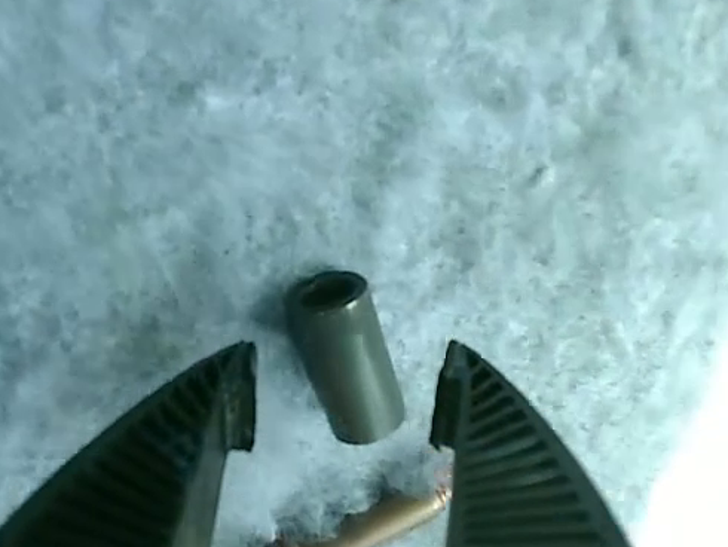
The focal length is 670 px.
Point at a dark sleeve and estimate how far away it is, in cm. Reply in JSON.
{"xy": [345, 355], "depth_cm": 13.8}
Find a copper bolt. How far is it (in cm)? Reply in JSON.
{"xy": [354, 540], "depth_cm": 16.1}
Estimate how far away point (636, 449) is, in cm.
19.5
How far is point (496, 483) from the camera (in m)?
0.091
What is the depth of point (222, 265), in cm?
13.9
